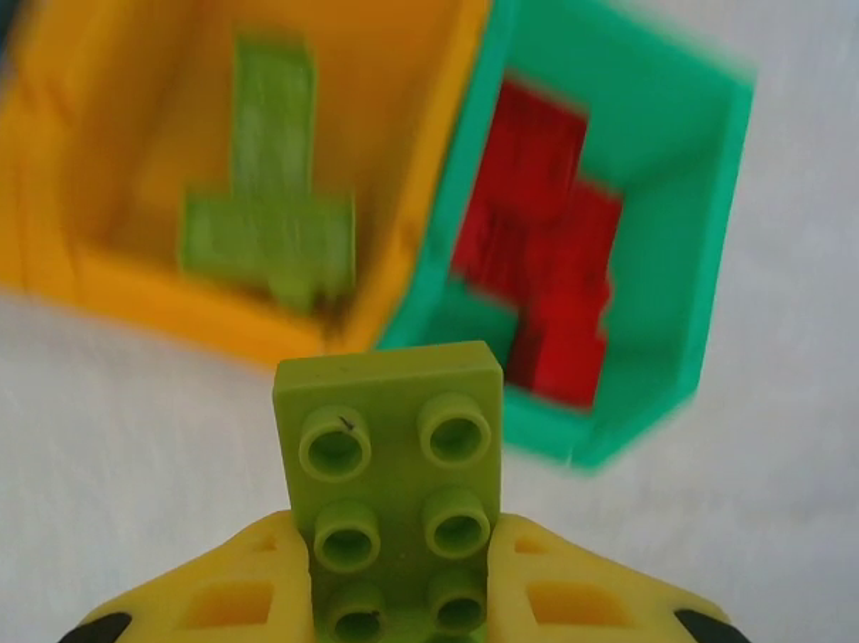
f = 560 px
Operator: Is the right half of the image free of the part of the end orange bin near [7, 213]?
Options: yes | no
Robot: yes
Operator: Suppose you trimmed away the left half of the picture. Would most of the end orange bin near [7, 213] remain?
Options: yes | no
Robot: no
